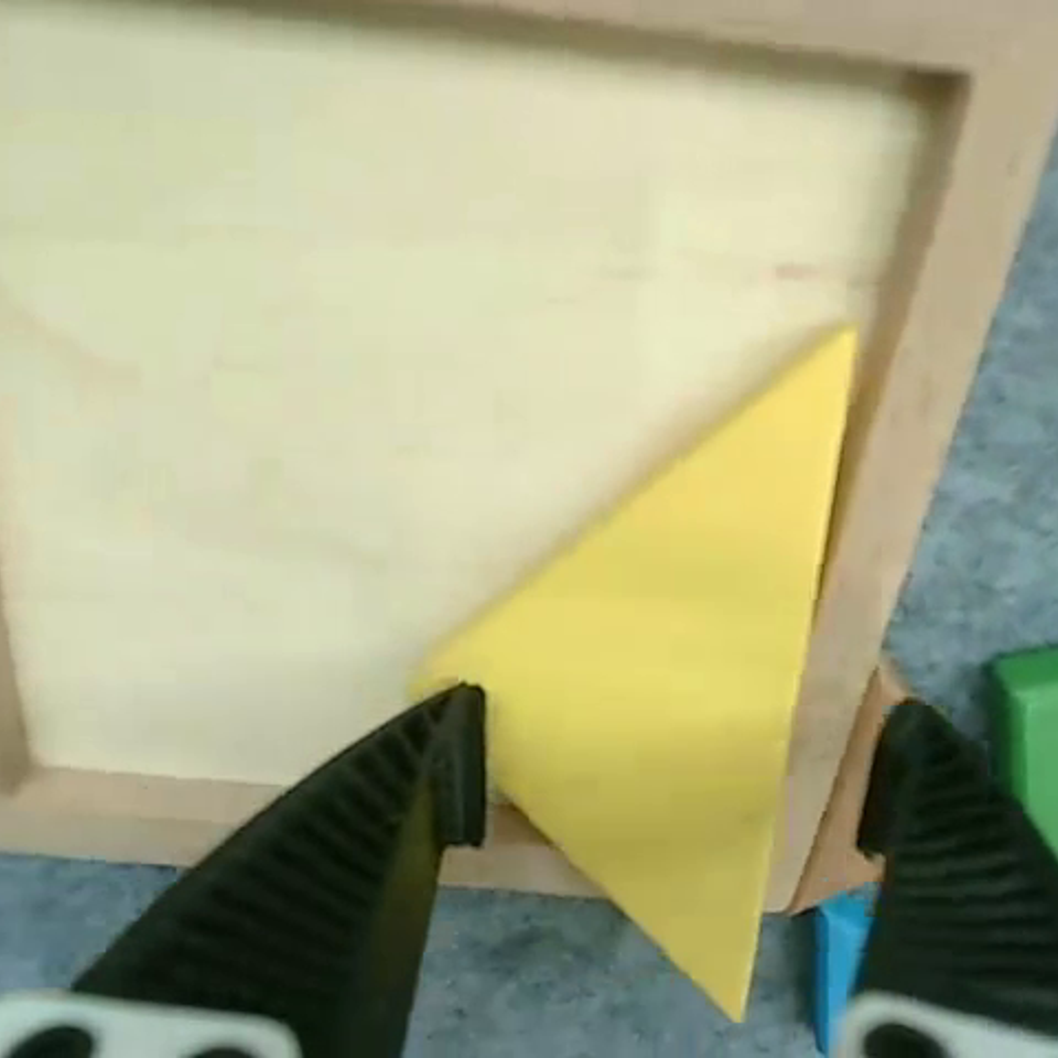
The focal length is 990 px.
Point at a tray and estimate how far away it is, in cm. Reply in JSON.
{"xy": [975, 309], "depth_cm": 10.3}
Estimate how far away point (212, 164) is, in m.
0.102
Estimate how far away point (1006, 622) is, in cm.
13.3
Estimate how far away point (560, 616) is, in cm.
12.2
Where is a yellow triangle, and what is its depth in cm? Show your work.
Location: (684, 706)
Edge pixels: (475, 619), (801, 676)
Apparent span = √((801 - 475)² + (676 - 619)²) = 331 px
Actual span ≈ 4.1 cm
Depth = focal length × actual span / apparent span = 990 × 4.1 / 331 = 12.3 cm
